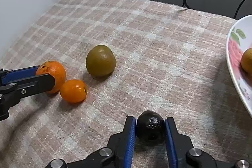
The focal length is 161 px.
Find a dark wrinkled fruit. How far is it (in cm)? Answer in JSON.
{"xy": [150, 131], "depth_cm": 11.1}
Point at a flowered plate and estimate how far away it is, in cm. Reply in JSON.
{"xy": [238, 42], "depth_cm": 13.6}
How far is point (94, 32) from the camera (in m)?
0.215
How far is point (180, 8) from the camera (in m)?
0.230
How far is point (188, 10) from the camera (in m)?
0.221
